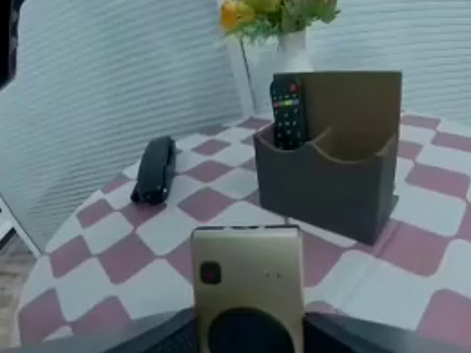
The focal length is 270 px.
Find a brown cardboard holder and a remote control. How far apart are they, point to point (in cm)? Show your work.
Brown cardboard holder: pixel (334, 183), depth ≈ 27.5 cm
Remote control: pixel (249, 270), depth ≈ 9.3 cm
Gap in the image plane ≈ 8.7 cm
Depth gap = 27.5 − 9.3 = 18.2 cm
Total distance = √(gap in the image plane² + depth gap²) = √(8.7² + 18.2²) = 20.2 cm
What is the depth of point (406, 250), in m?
0.26
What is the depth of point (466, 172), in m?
0.34
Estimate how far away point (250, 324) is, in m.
0.09
